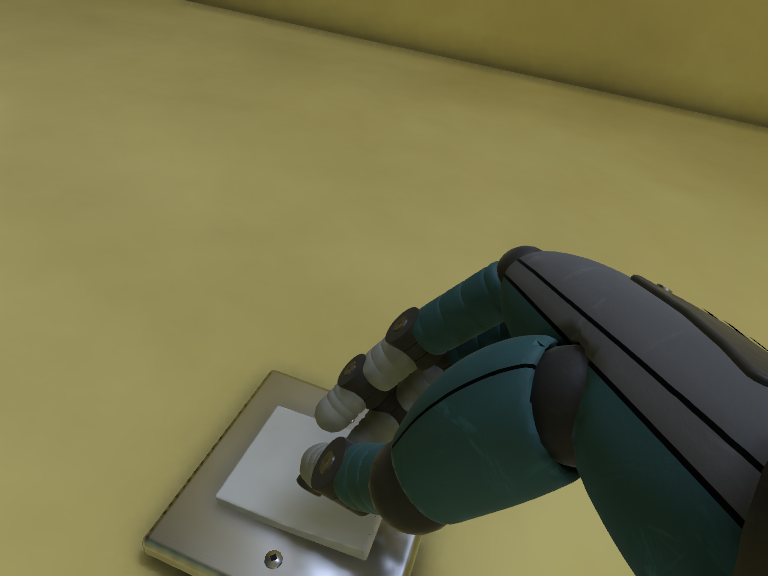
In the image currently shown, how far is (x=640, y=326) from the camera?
72 millimetres

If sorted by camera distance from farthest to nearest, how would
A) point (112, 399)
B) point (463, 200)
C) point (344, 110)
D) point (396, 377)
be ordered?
point (344, 110)
point (463, 200)
point (112, 399)
point (396, 377)

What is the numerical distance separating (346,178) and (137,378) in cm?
23.8

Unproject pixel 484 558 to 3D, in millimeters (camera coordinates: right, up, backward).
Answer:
(36, -98, -183)

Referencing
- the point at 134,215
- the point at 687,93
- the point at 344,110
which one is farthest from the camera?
the point at 687,93

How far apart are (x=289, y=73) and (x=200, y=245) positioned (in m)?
0.384

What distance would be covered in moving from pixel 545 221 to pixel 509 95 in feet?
1.093

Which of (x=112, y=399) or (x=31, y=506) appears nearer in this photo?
(x=31, y=506)

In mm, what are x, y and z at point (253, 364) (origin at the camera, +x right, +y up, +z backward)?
(-62, -37, -242)

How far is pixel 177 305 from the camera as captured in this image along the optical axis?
10.54 inches

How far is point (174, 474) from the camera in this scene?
0.634 ft

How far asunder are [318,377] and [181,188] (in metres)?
0.204

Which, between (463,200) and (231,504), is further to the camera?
(463,200)

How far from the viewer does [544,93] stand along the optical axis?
68.8 cm

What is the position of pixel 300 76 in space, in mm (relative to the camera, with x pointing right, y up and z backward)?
(-101, 256, -612)

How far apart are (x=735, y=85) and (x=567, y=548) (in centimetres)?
73.2

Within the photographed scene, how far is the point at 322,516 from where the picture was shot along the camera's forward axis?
0.170 metres

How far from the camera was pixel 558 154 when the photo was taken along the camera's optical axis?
51.2cm

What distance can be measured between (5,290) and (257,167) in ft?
0.652

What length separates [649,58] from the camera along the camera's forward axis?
2.276ft

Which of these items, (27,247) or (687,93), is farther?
(687,93)

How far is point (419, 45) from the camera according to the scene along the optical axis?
0.785m

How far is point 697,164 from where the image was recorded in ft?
1.772
